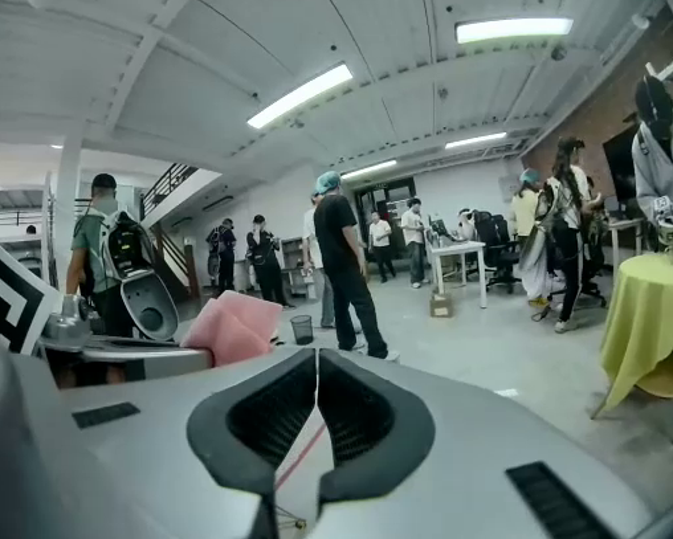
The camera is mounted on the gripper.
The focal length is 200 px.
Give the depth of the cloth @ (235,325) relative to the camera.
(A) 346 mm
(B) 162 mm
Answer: B
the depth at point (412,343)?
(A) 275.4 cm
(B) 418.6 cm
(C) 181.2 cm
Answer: C
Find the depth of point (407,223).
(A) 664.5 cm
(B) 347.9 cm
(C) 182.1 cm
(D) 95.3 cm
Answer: B
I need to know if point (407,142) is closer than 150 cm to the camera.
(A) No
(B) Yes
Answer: A
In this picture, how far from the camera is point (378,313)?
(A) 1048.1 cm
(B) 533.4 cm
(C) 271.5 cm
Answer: C
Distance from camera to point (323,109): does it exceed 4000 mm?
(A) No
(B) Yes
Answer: A
